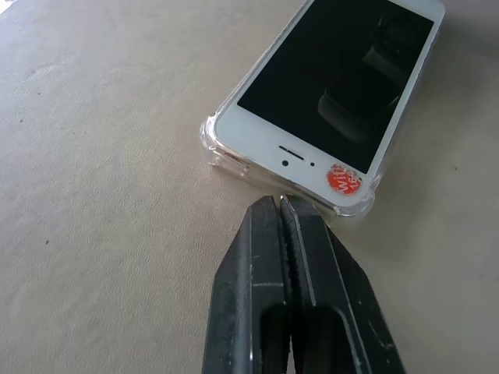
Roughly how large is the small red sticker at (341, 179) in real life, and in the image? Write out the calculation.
Real size ≈ 1.2 cm
Edges: (327, 173), (358, 187)
Apparent size = √((358 - 327)² + (187 - 173)²) = 34 px
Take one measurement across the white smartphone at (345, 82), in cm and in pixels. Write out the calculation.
Real size ≈ 5.8 cm
Edges: (273, 45), (402, 112)
Apparent size = √((402 - 273)² + (112 - 45)²) = 145 px
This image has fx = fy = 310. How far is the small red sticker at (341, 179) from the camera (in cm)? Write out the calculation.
Distance = focal length · real size / apparent size = 310 · 1.2 / 34 = 10.9 cm
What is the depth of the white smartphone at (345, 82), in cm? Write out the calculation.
Distance = focal length · real size / apparent size = 310 · 5.8 / 145 = 12.4 cm
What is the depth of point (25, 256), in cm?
9.1
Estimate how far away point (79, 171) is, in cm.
10.4
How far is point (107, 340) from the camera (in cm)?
8.4
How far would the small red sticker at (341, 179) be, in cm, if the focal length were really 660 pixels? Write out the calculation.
Distance = focal length · real size / apparent size = 660 · 1.2 / 34 = 23.3 cm
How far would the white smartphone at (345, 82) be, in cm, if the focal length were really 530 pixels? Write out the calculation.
Distance = focal length · real size / apparent size = 530 · 5.8 / 145 = 21.2 cm
